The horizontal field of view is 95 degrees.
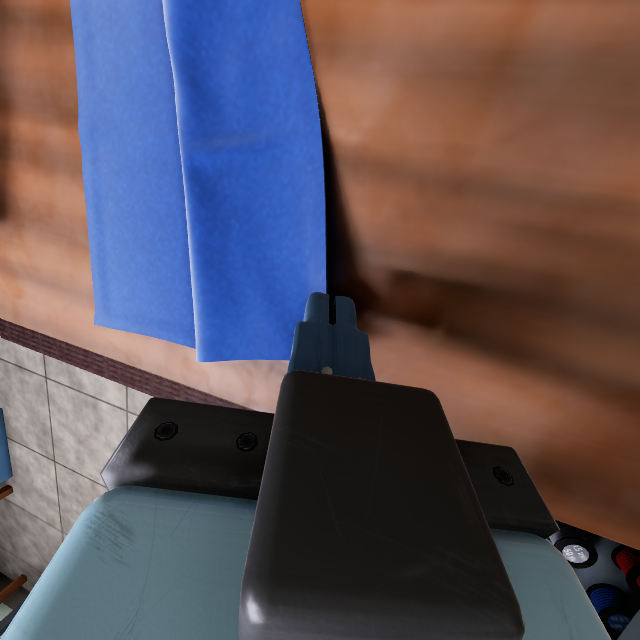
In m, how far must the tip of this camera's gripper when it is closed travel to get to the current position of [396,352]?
0.06

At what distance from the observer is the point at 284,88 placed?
17.6cm

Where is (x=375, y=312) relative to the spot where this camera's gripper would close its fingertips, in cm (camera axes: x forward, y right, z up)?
(3.3, 3.3, 0.3)

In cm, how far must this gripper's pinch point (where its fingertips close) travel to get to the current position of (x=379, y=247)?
5.9

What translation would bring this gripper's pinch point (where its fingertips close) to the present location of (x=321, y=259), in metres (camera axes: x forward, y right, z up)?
(0.012, -0.003, 0.034)

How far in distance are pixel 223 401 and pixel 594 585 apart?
1387 millimetres

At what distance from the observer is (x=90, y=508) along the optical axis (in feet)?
0.17

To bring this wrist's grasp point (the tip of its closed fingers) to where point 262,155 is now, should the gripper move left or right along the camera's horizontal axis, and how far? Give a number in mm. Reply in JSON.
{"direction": "left", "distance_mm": 41}

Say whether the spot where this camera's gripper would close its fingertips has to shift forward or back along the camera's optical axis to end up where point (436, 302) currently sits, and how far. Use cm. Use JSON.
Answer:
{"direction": "forward", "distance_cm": 2.0}

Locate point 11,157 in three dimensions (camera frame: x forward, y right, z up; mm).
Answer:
(256, -273, 144)

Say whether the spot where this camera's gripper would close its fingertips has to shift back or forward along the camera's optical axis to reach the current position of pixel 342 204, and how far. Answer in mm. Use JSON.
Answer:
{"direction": "forward", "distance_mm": 24}

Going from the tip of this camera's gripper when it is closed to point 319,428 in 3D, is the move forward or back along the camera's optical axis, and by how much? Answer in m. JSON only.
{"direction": "back", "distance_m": 0.112}

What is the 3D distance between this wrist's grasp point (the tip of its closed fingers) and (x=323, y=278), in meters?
0.03

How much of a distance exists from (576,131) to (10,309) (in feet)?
1.60

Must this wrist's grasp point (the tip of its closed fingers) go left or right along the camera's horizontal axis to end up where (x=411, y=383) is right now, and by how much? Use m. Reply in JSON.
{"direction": "right", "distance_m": 0.057}

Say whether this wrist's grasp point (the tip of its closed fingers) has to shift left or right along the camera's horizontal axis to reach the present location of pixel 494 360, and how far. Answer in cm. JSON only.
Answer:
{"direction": "right", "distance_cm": 10.2}

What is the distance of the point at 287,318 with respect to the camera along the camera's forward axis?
7.32 inches

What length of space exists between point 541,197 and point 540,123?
35 millimetres

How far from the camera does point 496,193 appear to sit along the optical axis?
0.514 feet

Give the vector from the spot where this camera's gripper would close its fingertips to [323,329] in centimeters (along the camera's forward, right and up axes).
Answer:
(-3.5, -0.3, -0.6)
